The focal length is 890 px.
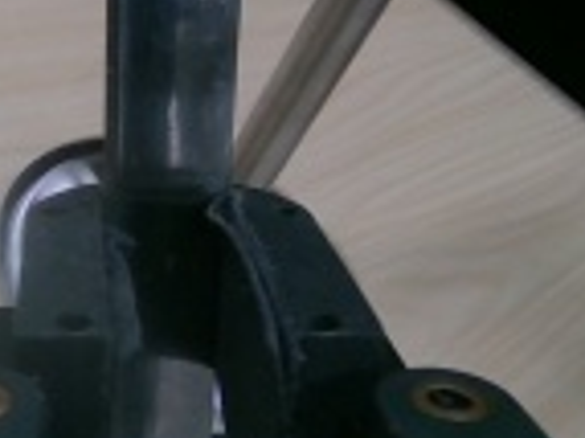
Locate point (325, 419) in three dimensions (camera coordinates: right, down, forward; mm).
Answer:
(2, 17, 76)

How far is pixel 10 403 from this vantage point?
0.065 metres

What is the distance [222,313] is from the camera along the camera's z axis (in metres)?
0.094

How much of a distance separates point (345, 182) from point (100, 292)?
349mm

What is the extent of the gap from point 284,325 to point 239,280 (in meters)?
0.012

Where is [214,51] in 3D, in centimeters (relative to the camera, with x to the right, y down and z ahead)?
(-0.8, -1.7, 9.3)

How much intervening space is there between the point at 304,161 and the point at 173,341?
1.076 feet

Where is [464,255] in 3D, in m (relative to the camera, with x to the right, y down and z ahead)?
(0.073, 0.016, 0.426)

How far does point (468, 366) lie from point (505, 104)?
221mm

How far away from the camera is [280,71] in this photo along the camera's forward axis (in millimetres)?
270

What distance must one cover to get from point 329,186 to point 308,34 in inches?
6.36

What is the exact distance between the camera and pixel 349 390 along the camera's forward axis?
0.076 m

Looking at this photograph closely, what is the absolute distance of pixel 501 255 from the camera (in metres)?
0.439

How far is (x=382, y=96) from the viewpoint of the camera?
1.624ft

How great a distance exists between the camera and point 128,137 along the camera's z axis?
0.094m

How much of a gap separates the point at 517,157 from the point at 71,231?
44.7 cm

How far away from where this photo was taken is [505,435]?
7.0 centimetres

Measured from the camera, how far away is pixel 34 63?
1.241 feet
